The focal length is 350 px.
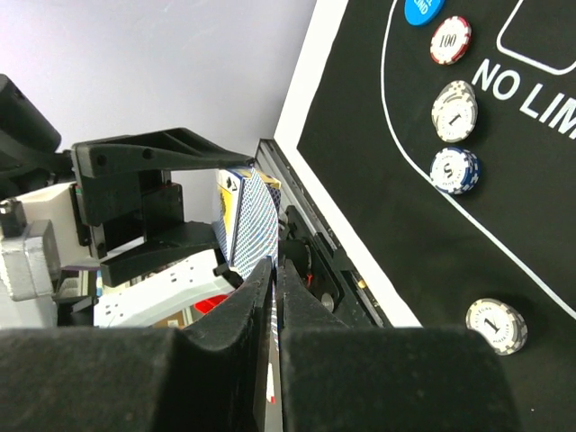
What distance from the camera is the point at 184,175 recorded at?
73.5 centimetres

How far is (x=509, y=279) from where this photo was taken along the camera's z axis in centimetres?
28.5

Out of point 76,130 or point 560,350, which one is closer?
point 560,350

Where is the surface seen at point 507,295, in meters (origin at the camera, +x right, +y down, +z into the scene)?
(0.178, 0.064, 0.287)

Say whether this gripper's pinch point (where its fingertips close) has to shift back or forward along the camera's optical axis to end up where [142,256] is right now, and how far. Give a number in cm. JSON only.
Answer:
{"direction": "forward", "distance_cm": 13.2}

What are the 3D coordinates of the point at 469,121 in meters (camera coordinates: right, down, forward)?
(0.153, -0.082, 0.299)

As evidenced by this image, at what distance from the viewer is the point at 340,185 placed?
0.494 m

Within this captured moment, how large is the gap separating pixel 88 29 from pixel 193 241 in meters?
0.412

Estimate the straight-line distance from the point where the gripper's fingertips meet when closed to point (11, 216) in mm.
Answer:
170

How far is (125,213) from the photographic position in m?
0.288

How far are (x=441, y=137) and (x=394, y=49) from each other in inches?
5.50

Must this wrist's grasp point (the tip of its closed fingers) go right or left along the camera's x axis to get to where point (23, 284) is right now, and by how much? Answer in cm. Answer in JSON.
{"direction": "left", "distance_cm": 15.6}

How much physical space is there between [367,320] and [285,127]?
1.205ft

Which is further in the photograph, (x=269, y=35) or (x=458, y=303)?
(x=269, y=35)

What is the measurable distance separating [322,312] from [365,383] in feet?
0.188

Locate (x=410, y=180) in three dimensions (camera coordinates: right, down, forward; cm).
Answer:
(13.0, -4.0, 38.0)

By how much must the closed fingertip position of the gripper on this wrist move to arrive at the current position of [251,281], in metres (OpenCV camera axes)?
(-0.006, 0.001, -0.036)

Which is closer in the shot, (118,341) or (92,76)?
(118,341)

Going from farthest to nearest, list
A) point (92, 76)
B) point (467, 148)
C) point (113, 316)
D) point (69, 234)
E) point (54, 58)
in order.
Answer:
point (92, 76) > point (54, 58) > point (113, 316) > point (467, 148) > point (69, 234)

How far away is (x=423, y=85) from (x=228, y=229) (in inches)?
10.02

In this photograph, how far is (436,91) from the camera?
13.68 inches

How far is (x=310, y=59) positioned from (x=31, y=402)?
59.6cm

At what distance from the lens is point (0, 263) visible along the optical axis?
0.204 m

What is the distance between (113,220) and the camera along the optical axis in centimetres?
27.9

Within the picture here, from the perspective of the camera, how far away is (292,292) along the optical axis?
0.103 meters

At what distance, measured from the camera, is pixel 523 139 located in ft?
0.902

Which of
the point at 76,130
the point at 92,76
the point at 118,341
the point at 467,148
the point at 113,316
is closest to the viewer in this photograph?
the point at 118,341
